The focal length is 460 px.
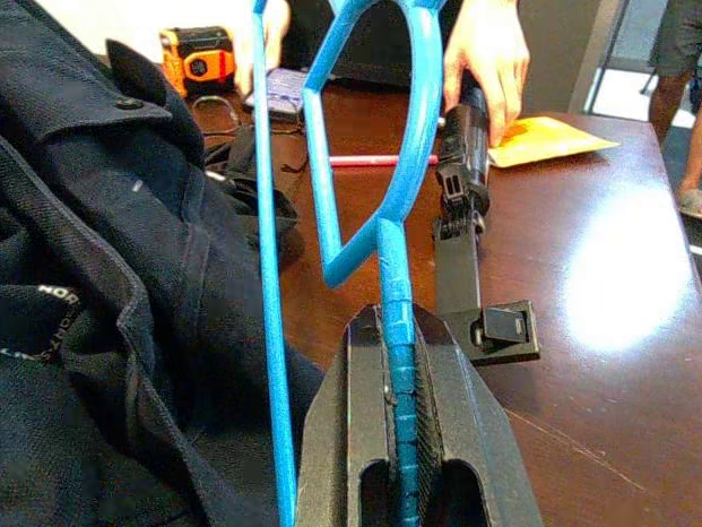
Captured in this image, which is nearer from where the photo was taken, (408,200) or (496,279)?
(408,200)

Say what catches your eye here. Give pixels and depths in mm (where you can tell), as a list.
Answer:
- dark navy jacket (104,218): 174 mm
- blue plastic hanger (401,264)

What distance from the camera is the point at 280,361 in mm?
149

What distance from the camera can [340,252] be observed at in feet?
0.417

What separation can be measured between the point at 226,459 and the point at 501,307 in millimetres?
152

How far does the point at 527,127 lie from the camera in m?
0.525

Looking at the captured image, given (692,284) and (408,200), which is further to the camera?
(692,284)

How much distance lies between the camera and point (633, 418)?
0.231 meters

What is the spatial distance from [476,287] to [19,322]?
8.57 inches

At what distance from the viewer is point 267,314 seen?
163 millimetres

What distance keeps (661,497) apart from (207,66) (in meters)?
0.626

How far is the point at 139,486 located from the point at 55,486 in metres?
0.031

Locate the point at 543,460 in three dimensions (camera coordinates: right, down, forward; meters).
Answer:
(0.090, 0.092, 0.215)

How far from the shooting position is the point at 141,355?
0.148m

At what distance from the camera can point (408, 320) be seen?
3.72 inches

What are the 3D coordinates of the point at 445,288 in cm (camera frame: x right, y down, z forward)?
(5.8, 1.6, 28.1)

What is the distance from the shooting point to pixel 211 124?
0.541 meters

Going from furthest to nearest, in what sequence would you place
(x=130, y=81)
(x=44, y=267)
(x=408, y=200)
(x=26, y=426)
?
(x=130, y=81)
(x=44, y=267)
(x=26, y=426)
(x=408, y=200)
